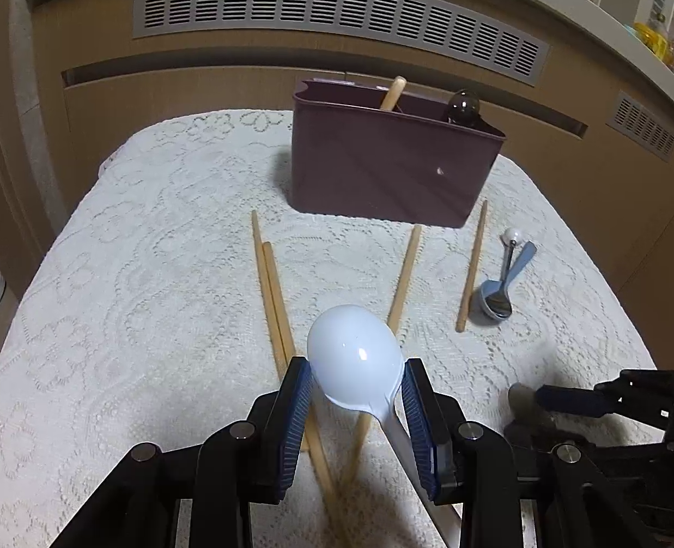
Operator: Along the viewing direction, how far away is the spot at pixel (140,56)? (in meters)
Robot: 0.329
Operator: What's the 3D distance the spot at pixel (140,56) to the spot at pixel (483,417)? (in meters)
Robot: 0.550
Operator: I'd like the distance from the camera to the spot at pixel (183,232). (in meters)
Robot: 0.258
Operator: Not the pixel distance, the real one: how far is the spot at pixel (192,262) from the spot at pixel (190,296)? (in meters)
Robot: 0.033
